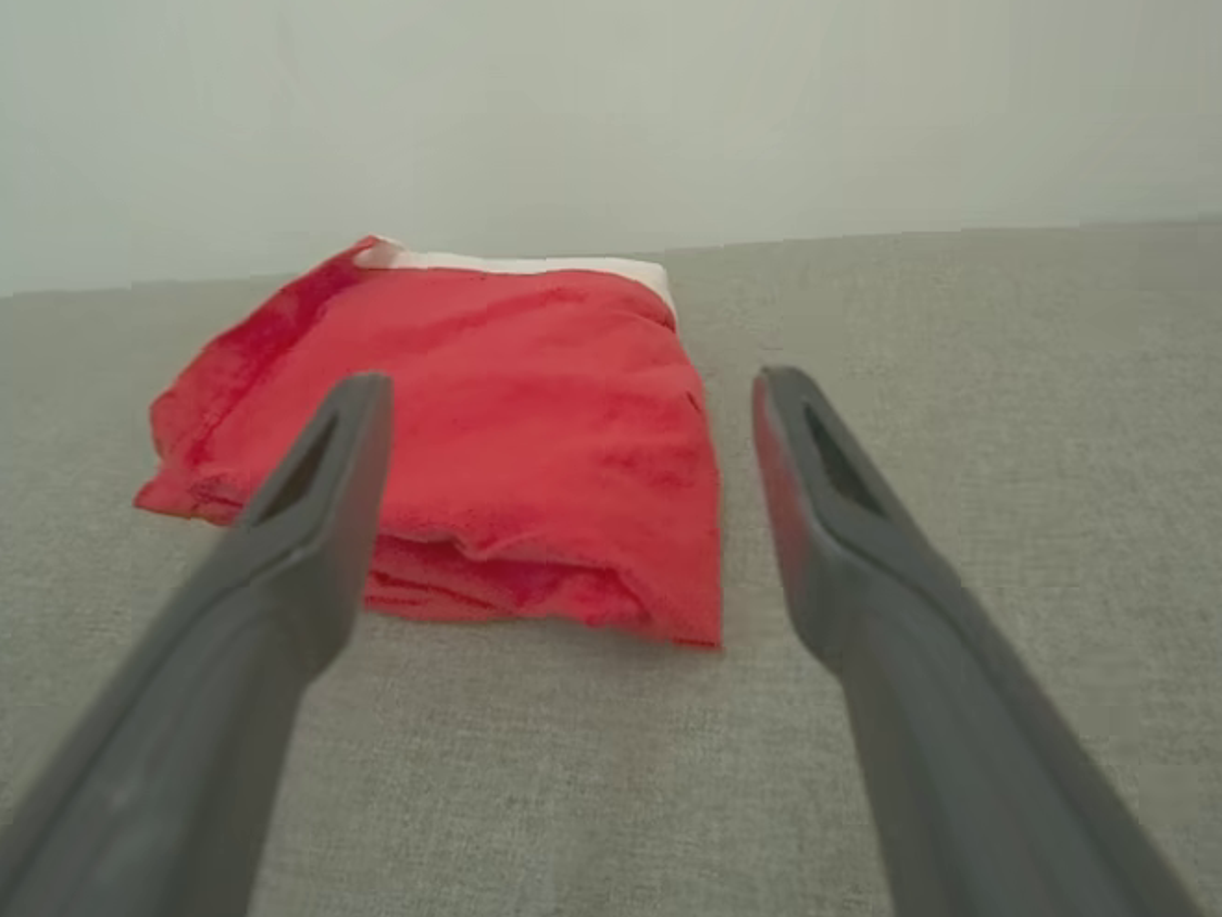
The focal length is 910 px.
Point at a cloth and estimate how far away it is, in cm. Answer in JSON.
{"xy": [552, 493], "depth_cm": 22.8}
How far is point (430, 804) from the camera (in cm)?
21.4
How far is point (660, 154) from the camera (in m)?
0.626
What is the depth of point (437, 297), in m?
0.317
